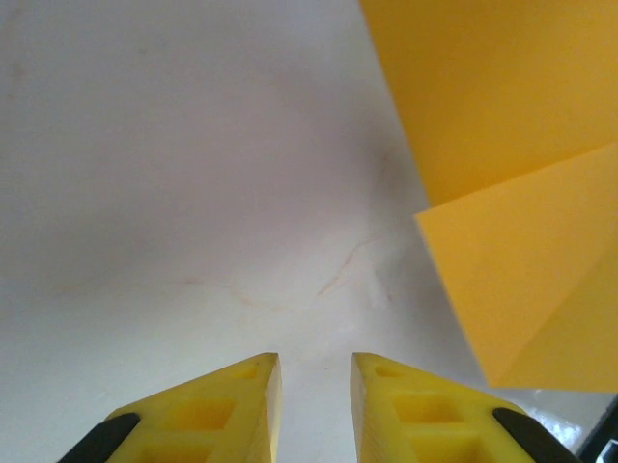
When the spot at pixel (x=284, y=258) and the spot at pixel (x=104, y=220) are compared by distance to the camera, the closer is the spot at pixel (x=104, y=220).
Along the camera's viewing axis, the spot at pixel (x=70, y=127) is 5.5 inches out.
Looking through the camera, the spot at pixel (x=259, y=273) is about 6.9 inches away.
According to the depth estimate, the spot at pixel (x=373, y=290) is 8.0 inches from the camera.
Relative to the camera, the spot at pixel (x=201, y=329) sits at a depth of 6.4 inches.
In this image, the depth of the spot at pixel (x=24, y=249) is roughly 5.3 inches.
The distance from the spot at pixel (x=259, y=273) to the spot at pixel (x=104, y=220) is 2.6 inches.
